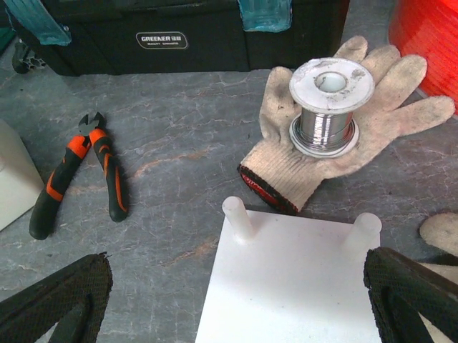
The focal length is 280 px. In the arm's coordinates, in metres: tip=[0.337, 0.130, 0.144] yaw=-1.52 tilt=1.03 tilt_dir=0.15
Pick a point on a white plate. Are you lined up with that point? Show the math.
White plate: pixel (286, 286)
Where the gripper would land, going straight down: (258, 304)
Gap right in the picture ≈ 0.021 m
Gap up in the picture ≈ 0.011 m
Picture right, in the arm's axes = (cos(yaw), sin(yaw)) = (cos(-1.52), sin(-1.52)) = (0.051, -0.999)
Picture up, in the arm's axes = (-sin(yaw), cos(yaw)) = (0.999, 0.051)
Move = gap right * picture right + gap up * picture up = 0.021 * (0.051, -0.999) + 0.011 * (0.999, 0.051) = (0.012, -0.020) m
New position = tip + move = (0.337, 0.130) + (0.012, -0.020) = (0.349, 0.110) m
Distance to move = sqrt(0.012^2 + (-0.020)^2) = 0.023 m
Lined up (within 0.02 m)? 0.023 >= 0.02, so no
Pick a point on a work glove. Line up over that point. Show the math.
Work glove: pixel (292, 169)
Where the gripper would land, going straight down: (258, 304)
Gap right in the picture ≈ 0.034 m
Gap up in the picture ≈ 0.106 m
Picture right, in the arm's axes = (cos(yaw), sin(yaw)) = (cos(-1.52), sin(-1.52)) = (0.051, -0.999)
Picture up, in the arm's axes = (-sin(yaw), cos(yaw)) = (0.999, 0.051)
Move = gap right * picture right + gap up * picture up = 0.034 * (0.051, -0.999) + 0.106 * (0.999, 0.051) = (0.108, -0.029) m
New position = tip + move = (0.337, 0.130) + (0.108, -0.029) = (0.445, 0.101) m
Distance to move = sqrt(0.108^2 + (-0.029)^2) = 0.112 m
Lined up to begin with (within 0.02 m)? 0.112 >= 0.02, so no
